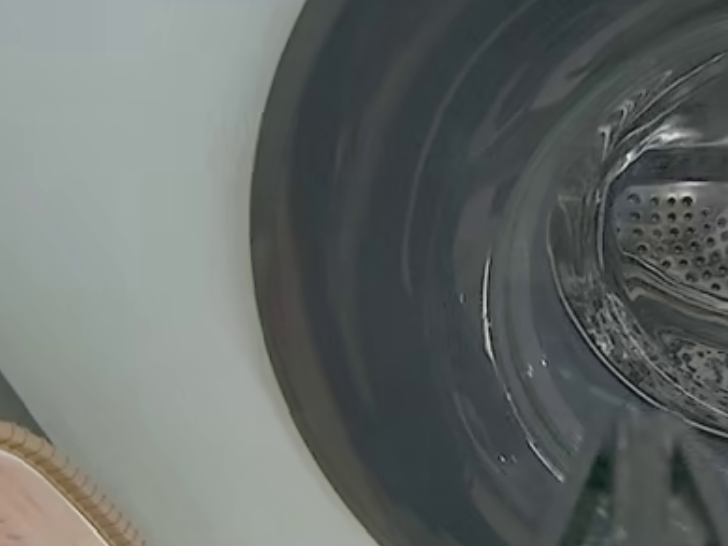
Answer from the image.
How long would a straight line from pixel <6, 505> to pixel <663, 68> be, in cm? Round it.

33 centimetres.

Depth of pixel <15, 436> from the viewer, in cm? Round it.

41 centimetres.

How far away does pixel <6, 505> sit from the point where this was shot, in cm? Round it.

43 centimetres.

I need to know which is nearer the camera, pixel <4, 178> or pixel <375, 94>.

Pixel <375, 94>.

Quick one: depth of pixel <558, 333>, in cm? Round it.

43 centimetres.

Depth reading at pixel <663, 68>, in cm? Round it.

35 centimetres.

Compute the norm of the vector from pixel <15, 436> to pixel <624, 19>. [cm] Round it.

29 centimetres.

